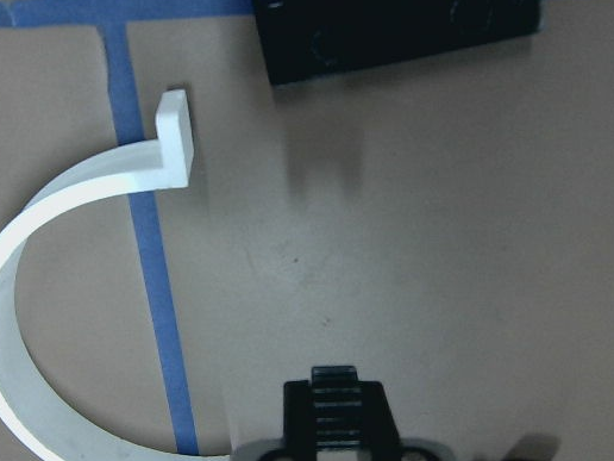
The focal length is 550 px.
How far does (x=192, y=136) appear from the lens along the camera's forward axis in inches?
7.50

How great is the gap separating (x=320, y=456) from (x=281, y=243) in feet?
0.391

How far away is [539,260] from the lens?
0.740 ft

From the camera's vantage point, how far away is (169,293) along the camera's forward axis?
220 mm

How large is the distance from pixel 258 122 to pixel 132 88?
44mm

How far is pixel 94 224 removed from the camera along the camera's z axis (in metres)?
0.205

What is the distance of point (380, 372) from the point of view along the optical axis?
247 mm

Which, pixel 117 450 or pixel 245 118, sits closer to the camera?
pixel 245 118

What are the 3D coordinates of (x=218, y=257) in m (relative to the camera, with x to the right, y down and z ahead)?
(-0.035, 0.011, 0.215)

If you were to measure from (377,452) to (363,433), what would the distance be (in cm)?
1.4

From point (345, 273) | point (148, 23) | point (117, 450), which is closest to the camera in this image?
point (148, 23)

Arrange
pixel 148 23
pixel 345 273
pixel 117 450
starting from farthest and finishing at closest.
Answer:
pixel 117 450 → pixel 345 273 → pixel 148 23

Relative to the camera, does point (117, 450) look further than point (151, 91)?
Yes

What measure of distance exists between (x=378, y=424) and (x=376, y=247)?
94 mm

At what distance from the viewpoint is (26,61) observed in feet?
0.580

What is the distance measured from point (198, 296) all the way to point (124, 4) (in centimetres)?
11.1

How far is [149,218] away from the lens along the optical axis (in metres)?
0.205

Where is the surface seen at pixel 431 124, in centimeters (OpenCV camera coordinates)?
(4.4, -3.8, 19.7)

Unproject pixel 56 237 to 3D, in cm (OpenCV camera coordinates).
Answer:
(-9.5, 0.3, 20.6)

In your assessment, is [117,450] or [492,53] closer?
[492,53]

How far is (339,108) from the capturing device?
19.2cm

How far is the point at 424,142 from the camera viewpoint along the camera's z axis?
200 mm

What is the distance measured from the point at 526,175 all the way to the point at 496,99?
3.3 cm
